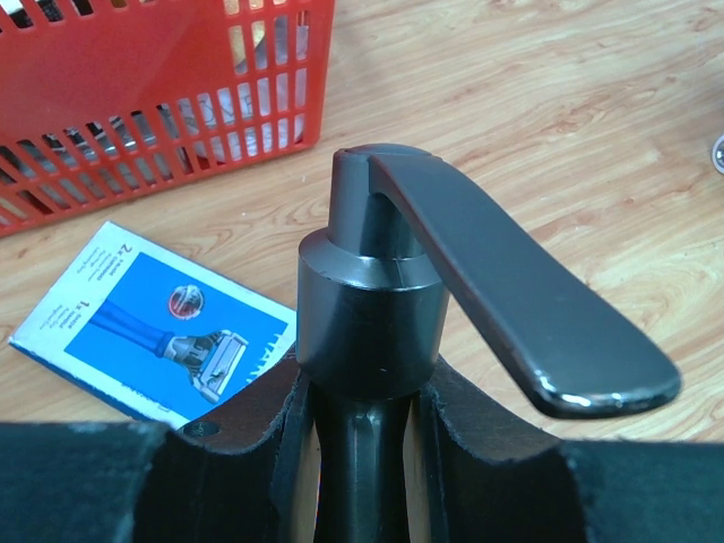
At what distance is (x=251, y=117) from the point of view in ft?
1.278

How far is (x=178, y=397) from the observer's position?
0.334 m

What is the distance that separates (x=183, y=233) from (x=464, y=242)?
1.311 ft

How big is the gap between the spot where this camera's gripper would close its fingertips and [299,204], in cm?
30.7

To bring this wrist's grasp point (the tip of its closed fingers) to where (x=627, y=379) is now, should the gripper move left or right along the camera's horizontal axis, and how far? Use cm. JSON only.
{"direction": "right", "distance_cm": 2.5}

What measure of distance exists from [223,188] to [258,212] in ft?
0.137

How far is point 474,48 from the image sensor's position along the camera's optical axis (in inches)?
21.12

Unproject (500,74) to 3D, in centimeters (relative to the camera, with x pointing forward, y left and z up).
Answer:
(52.0, -14.8, 21.1)

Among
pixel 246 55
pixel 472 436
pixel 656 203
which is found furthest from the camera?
pixel 656 203

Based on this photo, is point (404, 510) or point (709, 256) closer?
point (404, 510)

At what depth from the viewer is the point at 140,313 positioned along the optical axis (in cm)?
36.0

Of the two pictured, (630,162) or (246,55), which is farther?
(630,162)

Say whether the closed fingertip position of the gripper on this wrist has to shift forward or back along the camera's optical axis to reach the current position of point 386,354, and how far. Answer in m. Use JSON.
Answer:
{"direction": "back", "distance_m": 0.056}

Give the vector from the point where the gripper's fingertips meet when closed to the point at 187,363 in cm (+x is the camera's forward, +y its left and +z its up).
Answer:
(19.6, 12.4, -4.6)

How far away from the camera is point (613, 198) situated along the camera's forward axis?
1.483ft

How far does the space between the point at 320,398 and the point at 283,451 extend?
3.7 cm

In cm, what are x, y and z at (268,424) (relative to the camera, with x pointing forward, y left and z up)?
(7.7, 1.5, -2.4)

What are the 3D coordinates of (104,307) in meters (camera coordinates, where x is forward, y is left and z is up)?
(0.361, 0.190, -0.026)

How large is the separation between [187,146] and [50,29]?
132 millimetres

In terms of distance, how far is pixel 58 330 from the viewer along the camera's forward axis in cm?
35.1

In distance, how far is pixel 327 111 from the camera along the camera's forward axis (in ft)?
1.607

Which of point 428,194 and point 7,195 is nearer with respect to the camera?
point 428,194

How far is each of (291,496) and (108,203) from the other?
419 mm

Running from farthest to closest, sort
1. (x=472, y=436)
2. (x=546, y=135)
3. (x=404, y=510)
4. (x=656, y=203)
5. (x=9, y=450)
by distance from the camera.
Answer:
(x=546, y=135) > (x=656, y=203) > (x=404, y=510) > (x=472, y=436) > (x=9, y=450)

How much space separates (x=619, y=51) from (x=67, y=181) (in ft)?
1.867

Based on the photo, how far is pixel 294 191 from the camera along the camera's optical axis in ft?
1.463

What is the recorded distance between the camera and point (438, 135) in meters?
0.480
